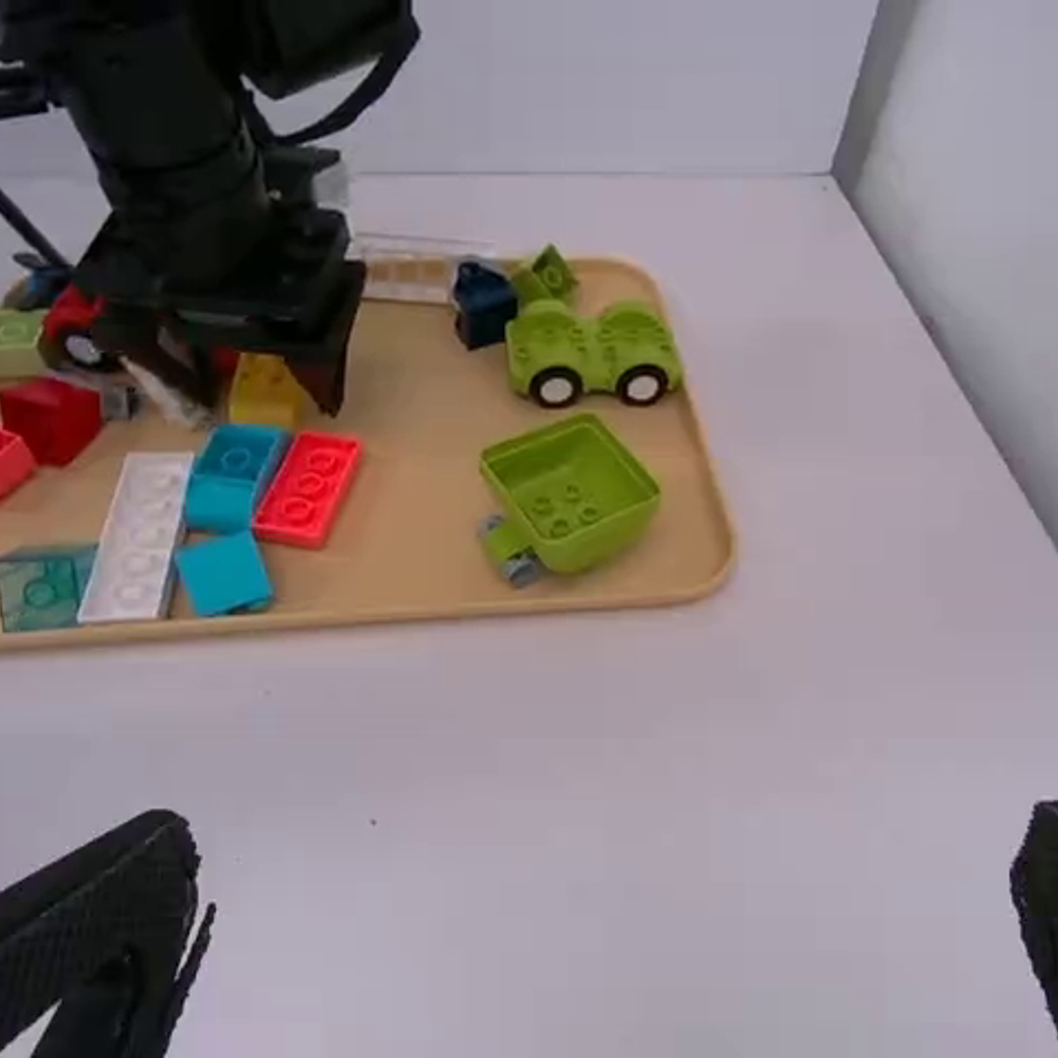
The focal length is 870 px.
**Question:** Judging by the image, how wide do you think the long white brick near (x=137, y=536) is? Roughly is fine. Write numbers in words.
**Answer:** Three centimetres.

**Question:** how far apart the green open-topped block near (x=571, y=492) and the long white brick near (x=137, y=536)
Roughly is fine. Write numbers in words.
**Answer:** Twenty centimetres.

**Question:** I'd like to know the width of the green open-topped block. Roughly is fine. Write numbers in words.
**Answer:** Eight centimetres.

